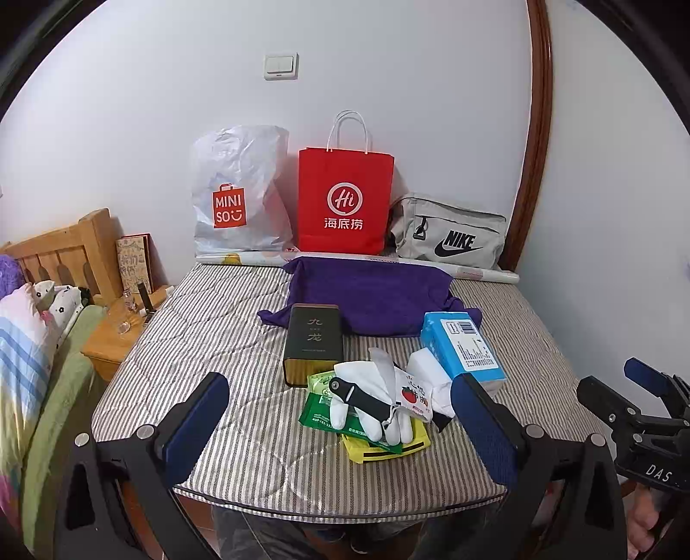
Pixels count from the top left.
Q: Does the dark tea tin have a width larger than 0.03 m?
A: yep
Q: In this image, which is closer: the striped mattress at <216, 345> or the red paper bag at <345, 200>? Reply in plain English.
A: It looks like the striped mattress is nearer.
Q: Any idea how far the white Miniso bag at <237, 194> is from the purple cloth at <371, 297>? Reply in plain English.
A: Approximately 0.379 m.
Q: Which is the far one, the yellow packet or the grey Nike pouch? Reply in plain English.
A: The grey Nike pouch sits farther back.
